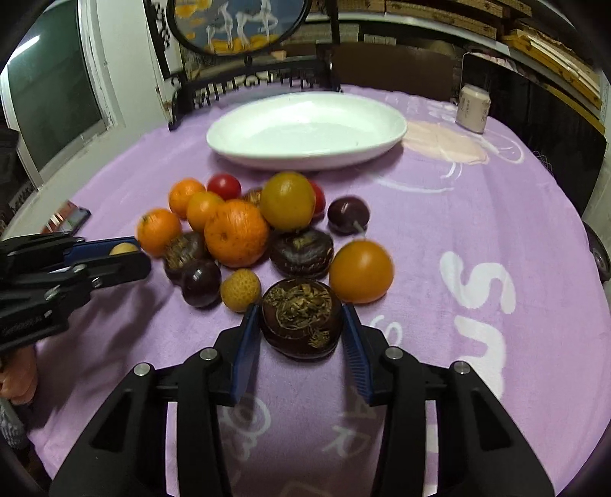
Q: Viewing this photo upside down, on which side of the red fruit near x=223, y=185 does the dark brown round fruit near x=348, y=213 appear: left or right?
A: Left.
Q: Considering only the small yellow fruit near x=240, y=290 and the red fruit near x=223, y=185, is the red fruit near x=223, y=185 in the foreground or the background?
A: The background.
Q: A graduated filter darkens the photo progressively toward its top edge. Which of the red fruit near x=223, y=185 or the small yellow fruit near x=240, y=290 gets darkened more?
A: The red fruit.
